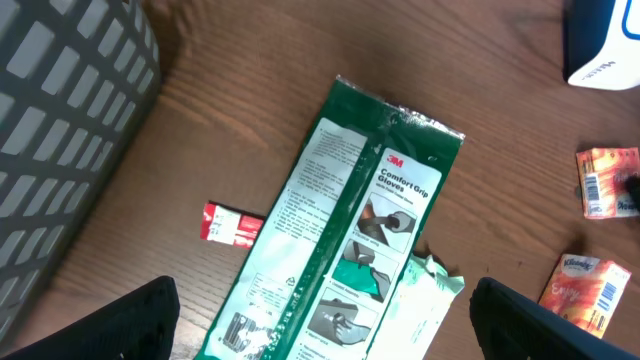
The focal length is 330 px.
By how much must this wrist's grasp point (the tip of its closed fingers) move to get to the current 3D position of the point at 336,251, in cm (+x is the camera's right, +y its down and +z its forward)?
(1.3, 2.9, 19.7)

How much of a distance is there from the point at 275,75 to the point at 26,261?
259mm

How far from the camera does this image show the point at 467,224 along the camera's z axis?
0.340 m

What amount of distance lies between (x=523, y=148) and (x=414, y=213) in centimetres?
16.2

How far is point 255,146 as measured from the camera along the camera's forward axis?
0.323 m

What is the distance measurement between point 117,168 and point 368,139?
240 millimetres

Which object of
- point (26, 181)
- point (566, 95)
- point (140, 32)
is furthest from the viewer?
point (566, 95)

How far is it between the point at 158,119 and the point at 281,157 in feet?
0.411

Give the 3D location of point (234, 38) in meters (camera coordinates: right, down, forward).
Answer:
(-0.091, -0.148, 0.335)

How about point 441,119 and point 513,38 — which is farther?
point 513,38

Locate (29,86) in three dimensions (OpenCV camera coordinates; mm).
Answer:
(-152, -49, 167)

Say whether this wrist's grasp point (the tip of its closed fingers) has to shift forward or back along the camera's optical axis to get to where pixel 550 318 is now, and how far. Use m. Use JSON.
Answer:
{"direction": "back", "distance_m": 0.028}

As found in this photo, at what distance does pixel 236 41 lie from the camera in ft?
1.099

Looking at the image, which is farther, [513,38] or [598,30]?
[513,38]

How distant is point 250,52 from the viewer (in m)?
0.335

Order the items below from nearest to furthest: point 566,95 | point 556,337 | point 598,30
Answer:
point 556,337 < point 598,30 < point 566,95

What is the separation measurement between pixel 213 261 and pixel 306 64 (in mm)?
219

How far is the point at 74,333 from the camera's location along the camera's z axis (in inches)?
2.46

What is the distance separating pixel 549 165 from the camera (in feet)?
1.180

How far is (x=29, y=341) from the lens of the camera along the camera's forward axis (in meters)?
0.279

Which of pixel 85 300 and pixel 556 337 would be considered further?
pixel 85 300

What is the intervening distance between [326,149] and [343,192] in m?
0.044

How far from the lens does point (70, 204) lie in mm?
259

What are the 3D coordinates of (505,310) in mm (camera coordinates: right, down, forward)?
(43, 31, 76)

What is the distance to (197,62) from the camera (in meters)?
0.327

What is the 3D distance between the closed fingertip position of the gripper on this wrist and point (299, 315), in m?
0.204

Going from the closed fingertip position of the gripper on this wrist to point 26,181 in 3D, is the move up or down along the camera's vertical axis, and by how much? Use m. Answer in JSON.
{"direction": "up", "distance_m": 0.033}
